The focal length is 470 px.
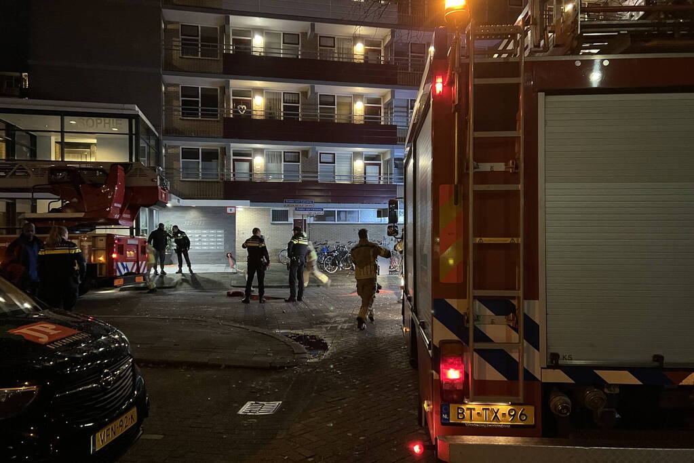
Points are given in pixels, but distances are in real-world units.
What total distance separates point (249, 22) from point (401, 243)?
21.3 metres

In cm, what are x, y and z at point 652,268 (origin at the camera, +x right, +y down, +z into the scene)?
(179, 21, 275)

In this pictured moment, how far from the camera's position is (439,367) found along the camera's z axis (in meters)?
2.87

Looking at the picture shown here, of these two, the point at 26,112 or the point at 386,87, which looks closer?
the point at 26,112

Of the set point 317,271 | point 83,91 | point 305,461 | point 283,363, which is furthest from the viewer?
point 83,91

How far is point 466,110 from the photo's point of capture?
2.78 m

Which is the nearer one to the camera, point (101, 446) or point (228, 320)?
point (101, 446)

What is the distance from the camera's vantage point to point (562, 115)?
283 centimetres

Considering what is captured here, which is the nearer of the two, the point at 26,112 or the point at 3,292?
the point at 3,292

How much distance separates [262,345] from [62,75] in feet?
68.1

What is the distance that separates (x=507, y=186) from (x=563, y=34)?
1292 mm

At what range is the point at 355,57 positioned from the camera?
2641cm

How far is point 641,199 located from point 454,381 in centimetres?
153

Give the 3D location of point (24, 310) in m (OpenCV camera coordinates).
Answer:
(-2.63, 0.64, 3.84)

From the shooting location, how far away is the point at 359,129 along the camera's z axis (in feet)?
83.1

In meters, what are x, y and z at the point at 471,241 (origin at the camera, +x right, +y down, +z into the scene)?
(0.73, 0.06, 2.75)

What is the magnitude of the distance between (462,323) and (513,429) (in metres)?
0.69

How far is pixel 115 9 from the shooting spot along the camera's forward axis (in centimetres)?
2205

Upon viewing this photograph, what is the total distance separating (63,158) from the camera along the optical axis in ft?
63.8

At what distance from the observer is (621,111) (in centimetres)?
279

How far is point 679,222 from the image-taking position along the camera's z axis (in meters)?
2.73

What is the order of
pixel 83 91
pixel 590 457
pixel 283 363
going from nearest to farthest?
pixel 590 457
pixel 283 363
pixel 83 91

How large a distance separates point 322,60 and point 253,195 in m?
8.00
